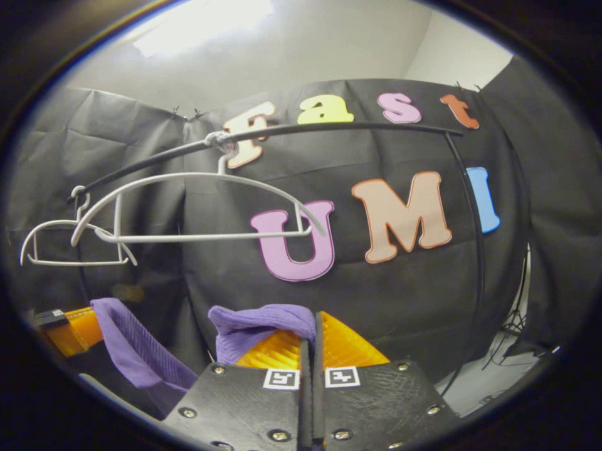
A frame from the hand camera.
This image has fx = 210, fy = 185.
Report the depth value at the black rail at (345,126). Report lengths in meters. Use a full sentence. In this image, the depth of the black rail at (345,126) is roughly 0.306 m.
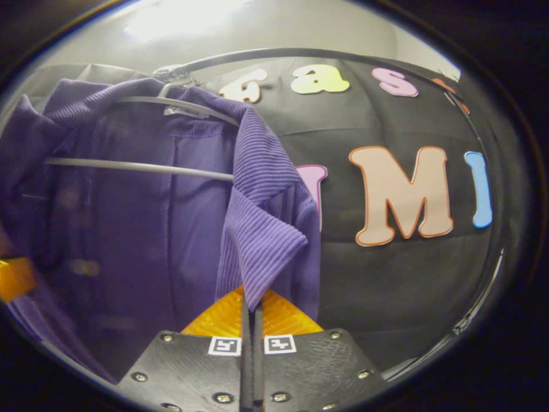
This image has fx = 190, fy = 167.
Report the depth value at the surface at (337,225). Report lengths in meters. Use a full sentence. In this image, the depth of the surface at (337,225) is roughly 0.477 m.
